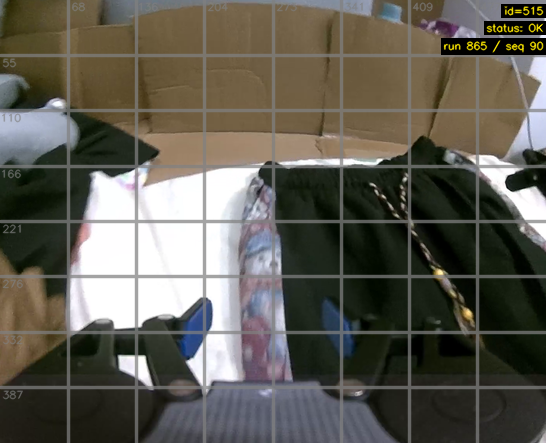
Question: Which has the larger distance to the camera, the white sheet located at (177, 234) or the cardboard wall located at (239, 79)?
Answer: It's the cardboard wall.

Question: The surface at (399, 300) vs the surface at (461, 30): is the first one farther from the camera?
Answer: No

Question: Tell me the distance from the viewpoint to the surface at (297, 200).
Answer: Looks like 324 mm.

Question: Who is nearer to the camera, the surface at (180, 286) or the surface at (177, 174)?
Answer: That's the surface at (180, 286).

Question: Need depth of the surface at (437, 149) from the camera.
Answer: Maybe 390 mm.

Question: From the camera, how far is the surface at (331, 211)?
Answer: Looks like 311 mm.

